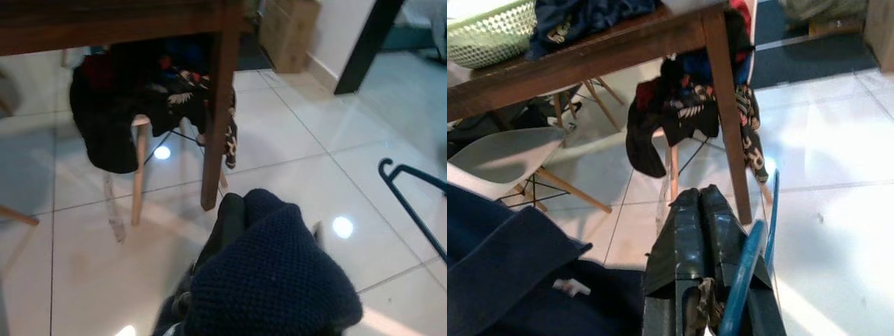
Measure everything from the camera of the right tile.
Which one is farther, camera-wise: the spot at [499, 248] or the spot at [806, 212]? the spot at [806, 212]
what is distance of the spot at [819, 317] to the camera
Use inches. 26.4 inches
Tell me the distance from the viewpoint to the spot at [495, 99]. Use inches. 23.3 inches
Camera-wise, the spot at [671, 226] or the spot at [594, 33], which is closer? the spot at [671, 226]
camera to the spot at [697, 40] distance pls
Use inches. 21.0 inches
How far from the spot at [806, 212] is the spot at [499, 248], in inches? 34.7 inches
